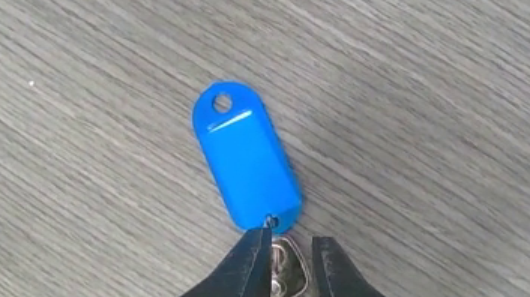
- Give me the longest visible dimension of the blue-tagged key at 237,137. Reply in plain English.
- Roughly 49 mm.
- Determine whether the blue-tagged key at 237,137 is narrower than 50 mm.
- yes
